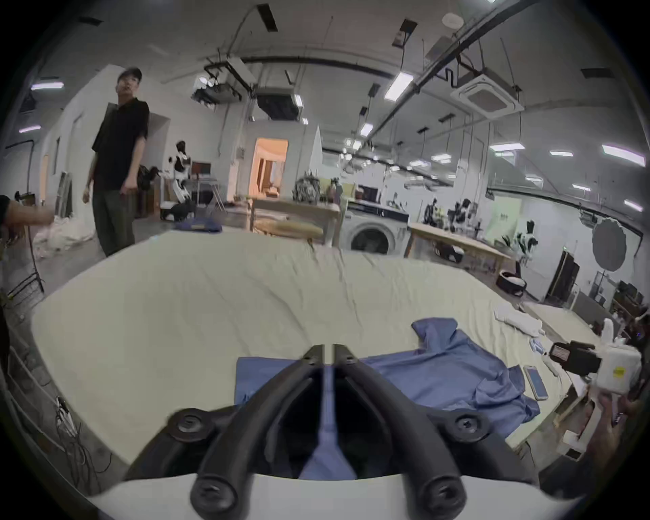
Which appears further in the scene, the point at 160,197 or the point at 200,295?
the point at 160,197

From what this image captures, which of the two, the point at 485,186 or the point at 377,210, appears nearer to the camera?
the point at 377,210

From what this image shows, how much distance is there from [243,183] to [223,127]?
2.093 meters

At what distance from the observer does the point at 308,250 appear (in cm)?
98.6

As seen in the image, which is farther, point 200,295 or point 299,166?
point 299,166

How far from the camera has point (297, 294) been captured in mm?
582

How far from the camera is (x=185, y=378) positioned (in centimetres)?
23.7

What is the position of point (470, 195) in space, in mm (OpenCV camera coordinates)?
(5075, -2274, 5292)

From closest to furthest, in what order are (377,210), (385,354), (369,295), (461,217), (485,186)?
1. (385,354)
2. (369,295)
3. (377,210)
4. (461,217)
5. (485,186)

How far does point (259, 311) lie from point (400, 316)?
42.3cm

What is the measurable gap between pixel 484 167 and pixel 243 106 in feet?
27.586

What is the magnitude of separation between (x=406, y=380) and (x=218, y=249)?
0.816 metres

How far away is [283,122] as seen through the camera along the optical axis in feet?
17.377

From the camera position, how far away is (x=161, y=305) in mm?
368

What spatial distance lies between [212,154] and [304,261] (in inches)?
245.91

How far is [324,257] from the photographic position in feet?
3.084

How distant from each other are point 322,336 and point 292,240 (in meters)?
0.740

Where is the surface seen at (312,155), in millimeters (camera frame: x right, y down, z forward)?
(-435, -3582, 5977)

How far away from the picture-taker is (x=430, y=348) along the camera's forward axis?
0.433m

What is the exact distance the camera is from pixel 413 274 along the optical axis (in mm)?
949

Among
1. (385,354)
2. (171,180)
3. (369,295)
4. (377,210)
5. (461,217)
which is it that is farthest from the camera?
(461,217)

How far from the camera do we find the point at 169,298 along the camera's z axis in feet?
1.315

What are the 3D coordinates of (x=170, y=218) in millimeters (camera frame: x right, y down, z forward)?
(-2887, -791, 2790)
